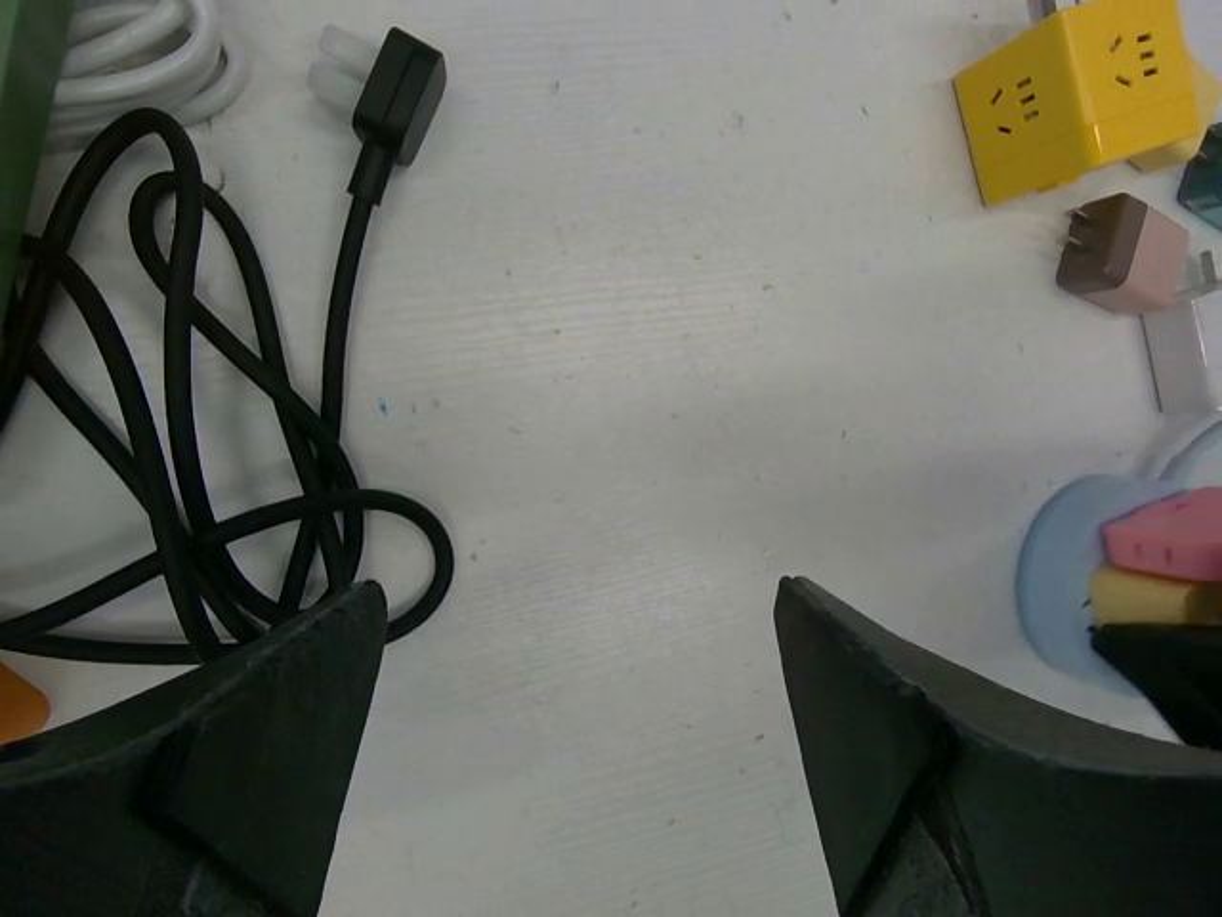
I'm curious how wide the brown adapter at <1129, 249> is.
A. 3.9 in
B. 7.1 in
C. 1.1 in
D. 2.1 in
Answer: D
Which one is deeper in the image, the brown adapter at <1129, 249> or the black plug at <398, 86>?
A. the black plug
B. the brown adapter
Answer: B
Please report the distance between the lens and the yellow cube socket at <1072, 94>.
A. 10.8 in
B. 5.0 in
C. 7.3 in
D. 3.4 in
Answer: A
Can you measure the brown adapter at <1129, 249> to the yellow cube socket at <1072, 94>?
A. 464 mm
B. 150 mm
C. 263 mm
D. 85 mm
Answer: D
